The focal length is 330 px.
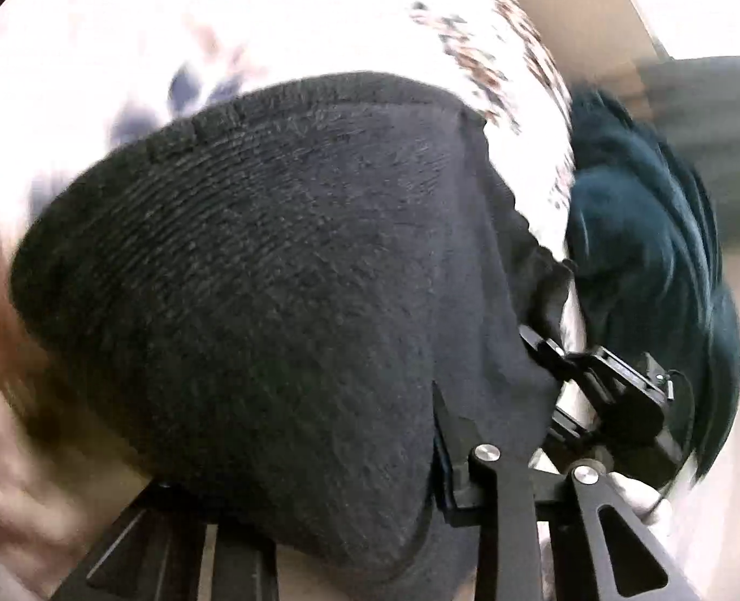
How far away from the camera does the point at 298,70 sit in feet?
0.50

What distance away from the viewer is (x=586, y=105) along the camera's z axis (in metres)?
0.59

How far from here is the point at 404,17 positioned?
240 mm

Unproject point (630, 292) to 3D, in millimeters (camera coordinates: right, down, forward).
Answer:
(393, -12, 387)

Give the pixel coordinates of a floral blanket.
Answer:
[208,27]

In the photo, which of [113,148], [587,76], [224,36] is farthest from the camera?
[587,76]

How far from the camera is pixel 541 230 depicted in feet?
1.20

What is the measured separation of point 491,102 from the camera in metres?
0.33

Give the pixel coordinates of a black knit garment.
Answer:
(284, 280)

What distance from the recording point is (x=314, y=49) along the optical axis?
161 millimetres

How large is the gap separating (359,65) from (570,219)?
40.4 cm

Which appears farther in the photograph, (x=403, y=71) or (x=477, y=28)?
(x=477, y=28)

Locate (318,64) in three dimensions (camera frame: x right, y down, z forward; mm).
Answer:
(-32, -143, 163)

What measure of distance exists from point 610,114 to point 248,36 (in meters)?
0.82

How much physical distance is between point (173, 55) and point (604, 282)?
54.1 centimetres

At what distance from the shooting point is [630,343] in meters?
0.41

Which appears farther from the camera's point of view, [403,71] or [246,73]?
[403,71]

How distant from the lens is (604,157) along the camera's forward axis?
477mm

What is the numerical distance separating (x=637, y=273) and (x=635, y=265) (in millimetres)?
13

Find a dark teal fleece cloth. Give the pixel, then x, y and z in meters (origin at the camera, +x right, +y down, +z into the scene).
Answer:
(654, 271), at (0.430, -0.045, 0.365)
